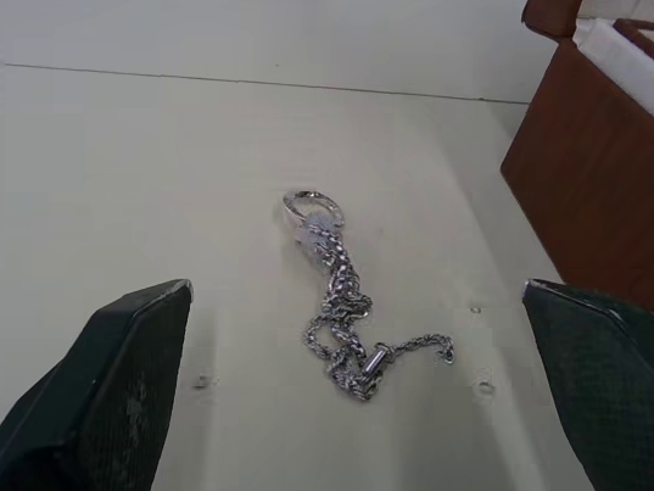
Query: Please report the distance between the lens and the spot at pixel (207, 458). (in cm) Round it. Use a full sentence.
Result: The spot at pixel (207, 458) is at a depth of 10cm.
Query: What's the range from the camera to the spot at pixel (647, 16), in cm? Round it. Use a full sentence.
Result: From the lens, the spot at pixel (647, 16) is about 17cm away.
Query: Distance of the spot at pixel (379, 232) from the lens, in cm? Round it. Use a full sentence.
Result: The estimated depth of the spot at pixel (379, 232) from the camera is 15cm.
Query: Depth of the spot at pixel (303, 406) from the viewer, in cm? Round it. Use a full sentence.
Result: The distance between the lens and the spot at pixel (303, 406) is 11cm.
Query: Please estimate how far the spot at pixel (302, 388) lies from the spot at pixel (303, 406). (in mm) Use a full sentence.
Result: The real-world distance between the spot at pixel (302, 388) and the spot at pixel (303, 406) is approximately 5mm.
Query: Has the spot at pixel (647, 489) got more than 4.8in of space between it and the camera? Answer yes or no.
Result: No
